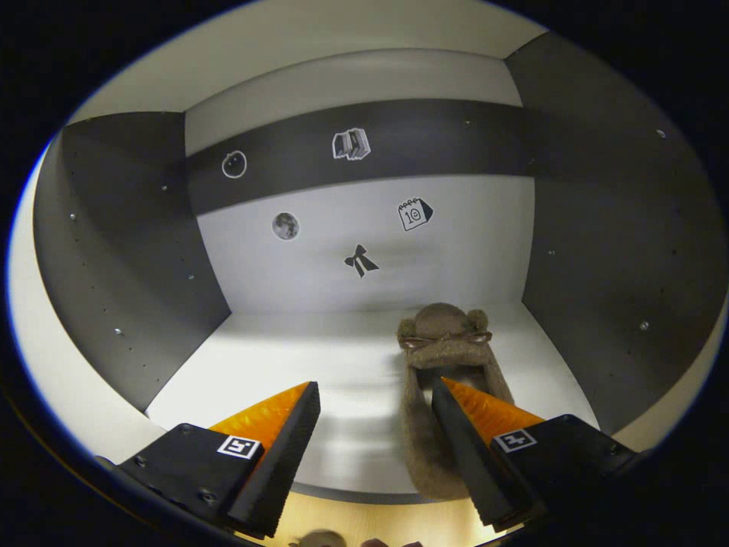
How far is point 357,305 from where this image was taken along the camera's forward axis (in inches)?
14.62

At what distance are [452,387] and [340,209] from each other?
0.876 ft

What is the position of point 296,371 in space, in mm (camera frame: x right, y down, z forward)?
(-80, 130, 256)

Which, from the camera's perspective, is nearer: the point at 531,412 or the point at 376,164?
the point at 531,412

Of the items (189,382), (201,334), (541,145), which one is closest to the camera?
(541,145)

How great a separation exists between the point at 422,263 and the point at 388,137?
0.645 feet

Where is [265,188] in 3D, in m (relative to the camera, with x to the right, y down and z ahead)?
(-0.139, -0.135, 0.304)

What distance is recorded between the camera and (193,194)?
12.11 inches

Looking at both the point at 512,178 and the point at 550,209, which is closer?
the point at 550,209

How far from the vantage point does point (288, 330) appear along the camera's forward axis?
345 mm

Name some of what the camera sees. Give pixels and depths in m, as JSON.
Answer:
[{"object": "shelf", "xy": [307, 365], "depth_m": 0.265}]

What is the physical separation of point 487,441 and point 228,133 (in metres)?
0.45

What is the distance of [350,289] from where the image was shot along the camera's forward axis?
0.36 m

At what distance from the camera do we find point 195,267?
32.7 centimetres

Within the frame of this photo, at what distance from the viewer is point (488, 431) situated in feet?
0.23

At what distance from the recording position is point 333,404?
0.673 ft

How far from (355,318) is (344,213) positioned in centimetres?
17.2

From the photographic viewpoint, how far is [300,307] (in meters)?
0.39
